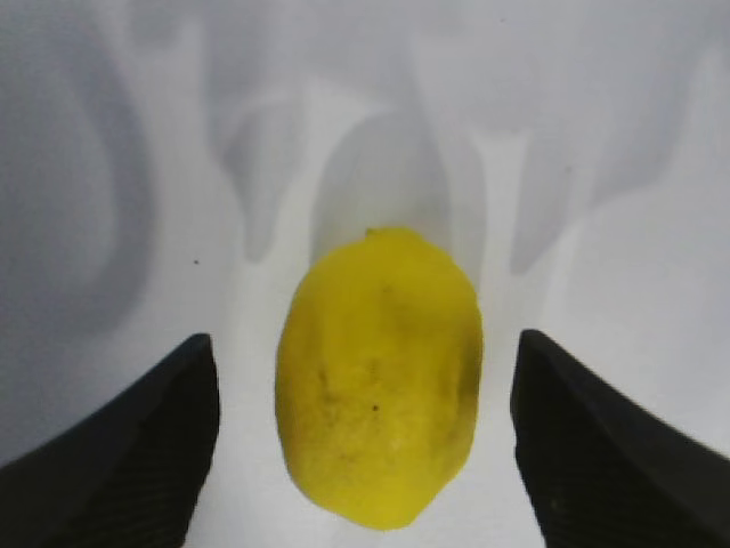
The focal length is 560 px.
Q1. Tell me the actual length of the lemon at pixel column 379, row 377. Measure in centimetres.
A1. approx. 6cm

